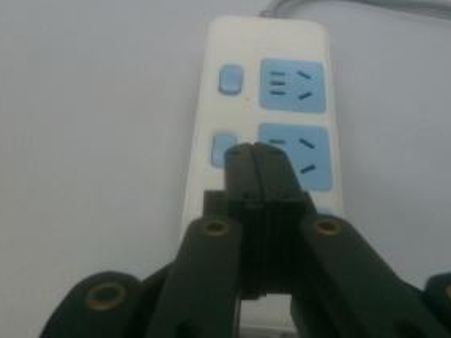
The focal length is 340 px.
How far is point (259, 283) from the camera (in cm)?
8.1
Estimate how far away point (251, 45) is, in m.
0.198
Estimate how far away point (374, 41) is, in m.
0.241
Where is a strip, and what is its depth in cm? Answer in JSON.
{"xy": [267, 33], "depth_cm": 20.3}
